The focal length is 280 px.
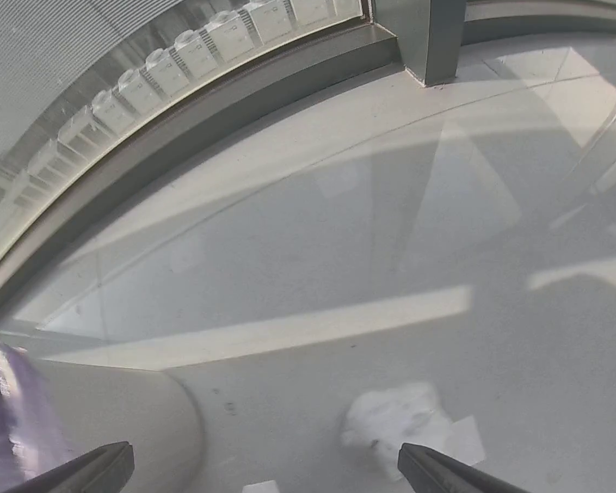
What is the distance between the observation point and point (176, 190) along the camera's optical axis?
456 mm

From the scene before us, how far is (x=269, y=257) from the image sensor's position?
37.1cm

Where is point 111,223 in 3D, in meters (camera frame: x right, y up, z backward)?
(-0.367, 0.059, -0.467)

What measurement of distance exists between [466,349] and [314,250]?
0.214 metres

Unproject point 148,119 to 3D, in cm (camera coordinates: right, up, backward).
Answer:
(-27.0, 23.7, -44.8)

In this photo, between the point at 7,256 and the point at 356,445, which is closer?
the point at 356,445

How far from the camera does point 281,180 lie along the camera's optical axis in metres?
0.414

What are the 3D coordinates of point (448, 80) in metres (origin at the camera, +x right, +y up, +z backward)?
(0.235, 0.281, -0.433)

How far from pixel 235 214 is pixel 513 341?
0.395 metres

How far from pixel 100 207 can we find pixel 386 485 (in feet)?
2.056

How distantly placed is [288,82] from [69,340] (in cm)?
59.0

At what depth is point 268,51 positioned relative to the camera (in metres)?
0.444

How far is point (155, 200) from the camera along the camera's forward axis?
1.506ft

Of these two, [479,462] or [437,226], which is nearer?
[479,462]

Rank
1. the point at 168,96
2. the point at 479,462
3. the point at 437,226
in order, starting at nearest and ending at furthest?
the point at 479,462 < the point at 437,226 < the point at 168,96

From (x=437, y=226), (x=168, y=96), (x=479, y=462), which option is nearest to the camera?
(x=479, y=462)

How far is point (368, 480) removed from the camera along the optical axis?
24.5 cm

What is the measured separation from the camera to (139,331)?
369mm

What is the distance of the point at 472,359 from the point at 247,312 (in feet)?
0.901

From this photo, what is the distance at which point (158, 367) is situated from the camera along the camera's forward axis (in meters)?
0.340

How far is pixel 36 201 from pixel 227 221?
1.438 feet

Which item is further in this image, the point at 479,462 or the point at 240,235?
the point at 240,235

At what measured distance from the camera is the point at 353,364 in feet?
0.985
